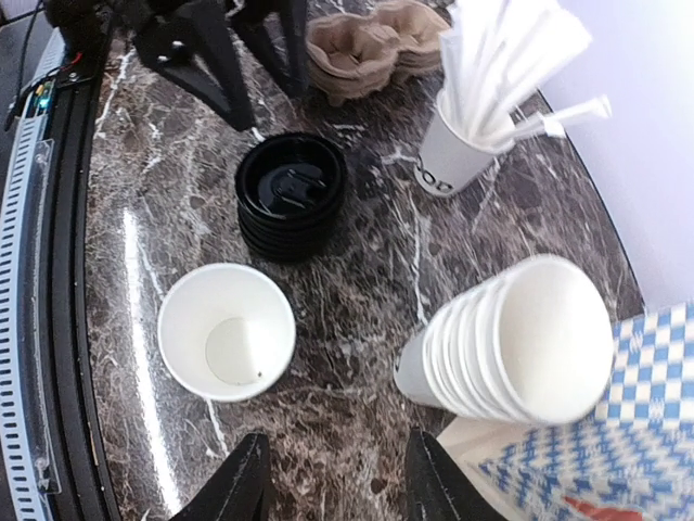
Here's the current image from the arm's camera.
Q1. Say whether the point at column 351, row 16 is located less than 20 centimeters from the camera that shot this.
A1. No.

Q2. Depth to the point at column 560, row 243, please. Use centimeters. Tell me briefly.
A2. It's about 43.2 centimeters away.

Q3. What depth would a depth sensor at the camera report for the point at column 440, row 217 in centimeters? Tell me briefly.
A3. Depth: 41.1 centimeters.

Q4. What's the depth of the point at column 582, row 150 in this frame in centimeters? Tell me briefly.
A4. About 52.7 centimeters from the camera.

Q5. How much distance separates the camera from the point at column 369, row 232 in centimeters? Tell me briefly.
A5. 38.7 centimeters.

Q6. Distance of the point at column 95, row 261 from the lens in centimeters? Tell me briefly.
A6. It's roughly 32.5 centimeters from the lens.

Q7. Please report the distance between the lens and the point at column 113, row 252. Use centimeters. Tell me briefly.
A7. That's 33.1 centimeters.

